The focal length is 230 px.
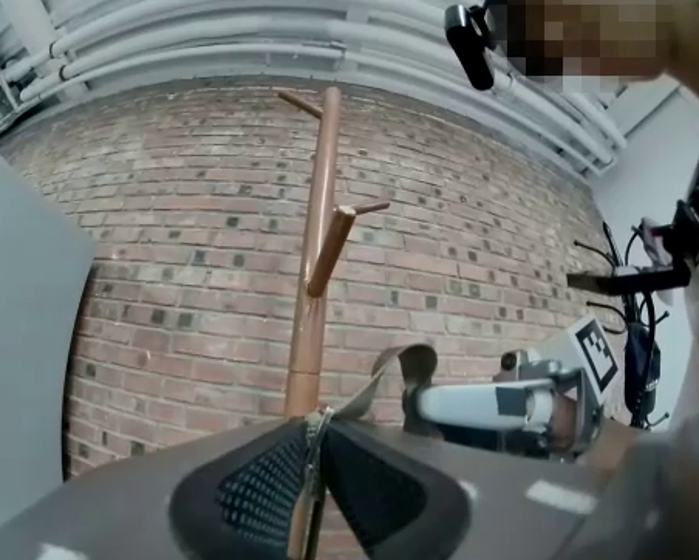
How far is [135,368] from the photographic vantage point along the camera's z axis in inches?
16.15

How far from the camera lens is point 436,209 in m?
0.791

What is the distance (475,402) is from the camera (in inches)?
4.95

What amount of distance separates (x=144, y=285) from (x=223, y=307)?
0.247 meters

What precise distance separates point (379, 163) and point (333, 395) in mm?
773

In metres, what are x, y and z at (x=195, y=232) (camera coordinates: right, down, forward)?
(-0.429, -0.144, 0.573)

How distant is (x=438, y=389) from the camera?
13.5 cm

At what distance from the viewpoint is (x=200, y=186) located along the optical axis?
2.064 ft

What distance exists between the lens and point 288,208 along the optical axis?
66.1 cm

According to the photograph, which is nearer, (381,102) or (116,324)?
(116,324)

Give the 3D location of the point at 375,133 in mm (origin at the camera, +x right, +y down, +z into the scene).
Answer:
(113, -590, 880)

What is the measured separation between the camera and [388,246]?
0.686 metres

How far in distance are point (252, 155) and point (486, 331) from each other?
3.097 ft

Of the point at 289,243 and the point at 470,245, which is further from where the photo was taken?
the point at 470,245

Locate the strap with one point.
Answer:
(359, 401)

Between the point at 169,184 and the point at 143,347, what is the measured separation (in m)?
0.524

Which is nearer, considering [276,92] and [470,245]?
[470,245]

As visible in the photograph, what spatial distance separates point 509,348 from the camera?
2.191 feet
